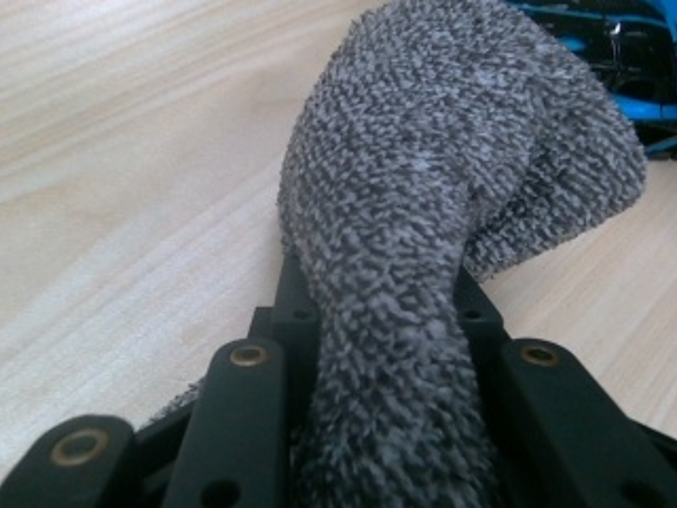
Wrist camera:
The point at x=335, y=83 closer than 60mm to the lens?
no
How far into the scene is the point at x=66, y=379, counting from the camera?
116mm
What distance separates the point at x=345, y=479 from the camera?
62mm
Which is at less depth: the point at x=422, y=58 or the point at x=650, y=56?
the point at x=422, y=58
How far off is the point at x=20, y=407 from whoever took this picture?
111mm
